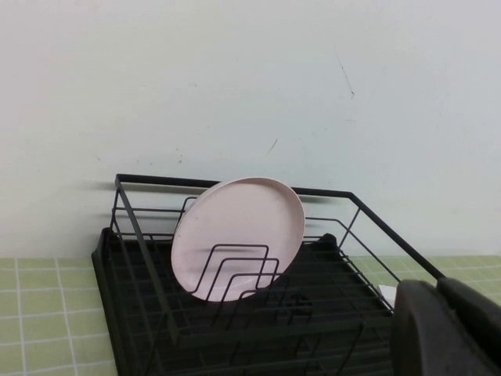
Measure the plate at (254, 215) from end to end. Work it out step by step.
Actual size ≈ 18.3 cm
Edge pixels: (171, 253), (303, 225)
Apparent size = √((303 − 171)² + (253 − 225)²) = 135 px
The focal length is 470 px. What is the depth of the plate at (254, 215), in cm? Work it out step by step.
Depth = focal length × actual size ÷ apparent size = 470 × 18.3 ÷ 135 = 63.7 cm
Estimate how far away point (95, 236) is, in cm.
69.8
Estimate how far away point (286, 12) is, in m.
0.642
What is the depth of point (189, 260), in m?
0.606
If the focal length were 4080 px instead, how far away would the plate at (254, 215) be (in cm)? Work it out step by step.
Depth = focal length × actual size ÷ apparent size = 4080 × 18.3 ÷ 135 = 553.1 cm
